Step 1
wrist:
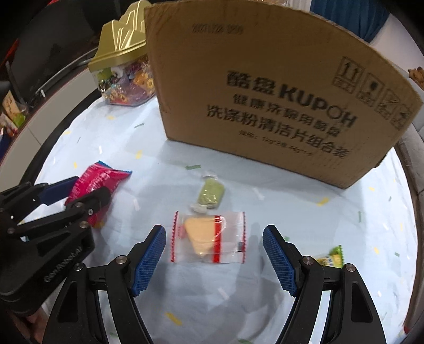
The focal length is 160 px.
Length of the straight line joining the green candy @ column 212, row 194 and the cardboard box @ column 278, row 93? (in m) 0.100
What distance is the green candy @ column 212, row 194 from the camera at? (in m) 0.145
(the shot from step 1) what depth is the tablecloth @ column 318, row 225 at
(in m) 0.137
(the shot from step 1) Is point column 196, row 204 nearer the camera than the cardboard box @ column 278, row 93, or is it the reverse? cardboard box @ column 278, row 93
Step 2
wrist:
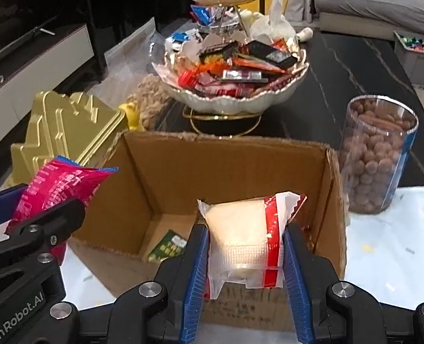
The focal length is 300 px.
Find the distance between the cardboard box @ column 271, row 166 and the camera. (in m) 0.320
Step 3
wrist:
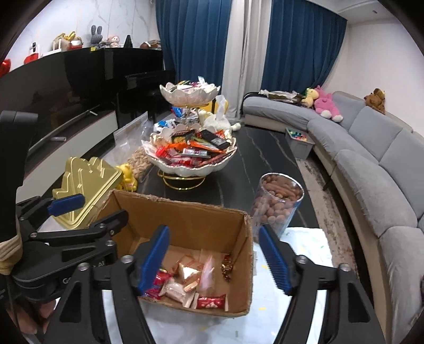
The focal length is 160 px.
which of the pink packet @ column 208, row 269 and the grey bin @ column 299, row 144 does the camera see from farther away grey bin
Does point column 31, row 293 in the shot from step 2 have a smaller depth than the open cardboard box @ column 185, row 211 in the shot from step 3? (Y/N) Y
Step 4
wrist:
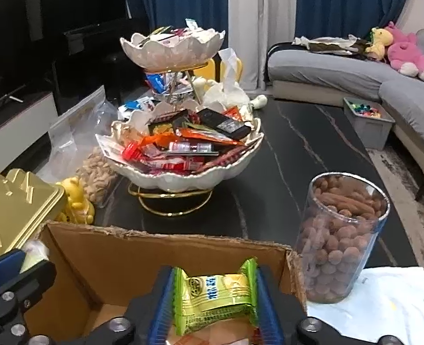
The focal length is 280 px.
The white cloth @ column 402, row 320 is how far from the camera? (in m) 0.262
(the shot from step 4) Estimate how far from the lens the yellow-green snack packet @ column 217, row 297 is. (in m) 0.106
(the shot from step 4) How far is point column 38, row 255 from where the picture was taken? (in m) 0.150
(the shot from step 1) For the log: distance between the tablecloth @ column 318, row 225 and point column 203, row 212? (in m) 0.116
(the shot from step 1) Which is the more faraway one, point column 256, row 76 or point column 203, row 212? point column 203, row 212
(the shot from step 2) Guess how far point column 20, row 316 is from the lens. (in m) 0.077
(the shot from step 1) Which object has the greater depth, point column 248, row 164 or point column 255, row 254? point column 248, row 164
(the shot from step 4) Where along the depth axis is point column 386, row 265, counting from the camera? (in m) 0.352
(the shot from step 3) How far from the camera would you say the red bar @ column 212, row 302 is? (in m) 0.231
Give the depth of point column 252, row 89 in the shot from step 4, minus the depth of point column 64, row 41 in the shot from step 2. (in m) 1.019
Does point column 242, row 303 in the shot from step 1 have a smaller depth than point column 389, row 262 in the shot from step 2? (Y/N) Y
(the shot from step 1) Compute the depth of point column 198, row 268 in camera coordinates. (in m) 0.119
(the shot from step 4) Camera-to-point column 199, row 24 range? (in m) 2.232
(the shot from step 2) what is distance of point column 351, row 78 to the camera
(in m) 0.683
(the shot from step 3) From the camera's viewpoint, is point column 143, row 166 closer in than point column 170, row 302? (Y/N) N
